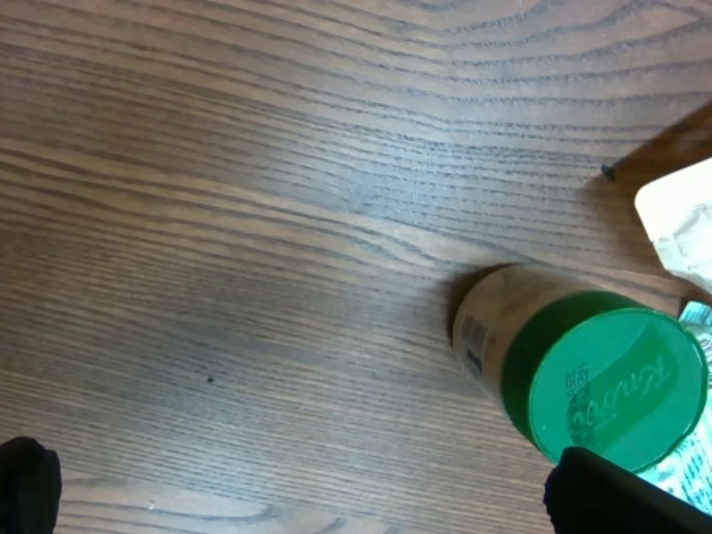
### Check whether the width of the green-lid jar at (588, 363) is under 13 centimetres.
yes

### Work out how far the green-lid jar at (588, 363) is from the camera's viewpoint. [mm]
178 millimetres

